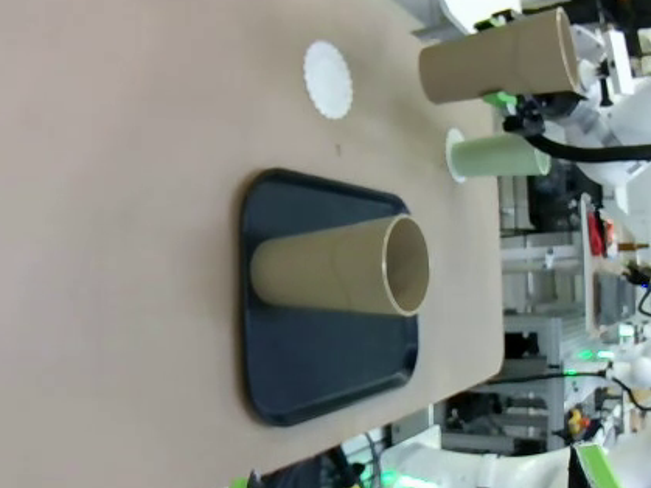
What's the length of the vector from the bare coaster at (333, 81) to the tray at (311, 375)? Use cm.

Close to 34.5 cm.

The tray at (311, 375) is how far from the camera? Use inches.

24.1 in, roughly.

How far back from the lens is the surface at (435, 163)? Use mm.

Roughly 882 mm.

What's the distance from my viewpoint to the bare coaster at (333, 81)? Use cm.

It's 66.5 cm away.

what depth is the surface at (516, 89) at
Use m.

Maybe 0.563 m.

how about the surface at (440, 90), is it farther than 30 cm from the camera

Yep.

